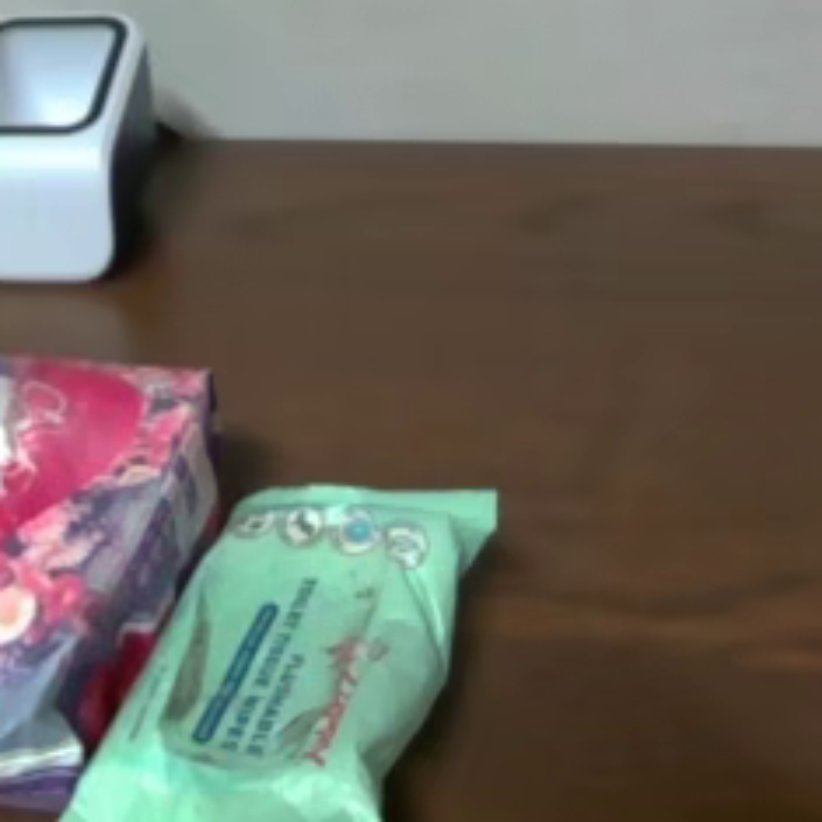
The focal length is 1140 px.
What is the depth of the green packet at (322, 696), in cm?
27.6
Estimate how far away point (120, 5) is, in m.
0.598
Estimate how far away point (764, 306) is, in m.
0.449
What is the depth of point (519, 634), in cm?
31.6
